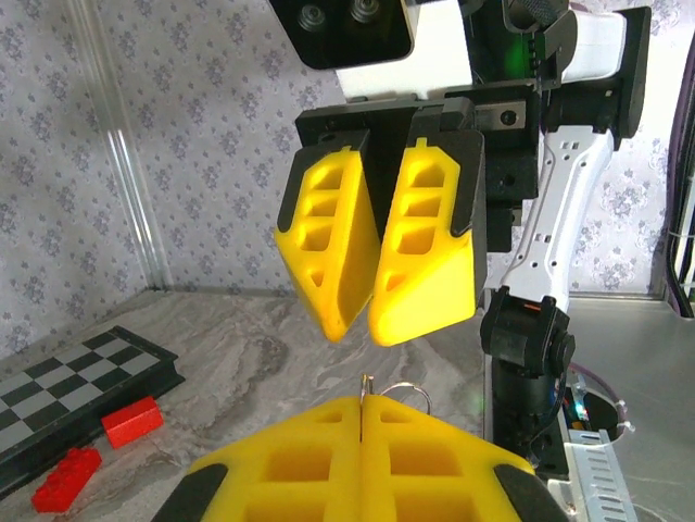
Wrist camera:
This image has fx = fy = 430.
Query: What's the camera's distance to the point at (604, 468)?
(A) 42.0 cm
(B) 62.9 cm
Result: A
Query: What's the camera's distance to the point at (172, 311)?
(A) 82.0 cm
(B) 177.5 cm
Result: A
Query: What's the camera's distance to the point at (251, 81)?
(A) 77.3 cm
(B) 150.9 cm
Result: A
Query: What's the camera's distance to the point at (116, 465)?
(A) 47.8 cm
(B) 92.8 cm
(C) 180.0 cm
Result: A
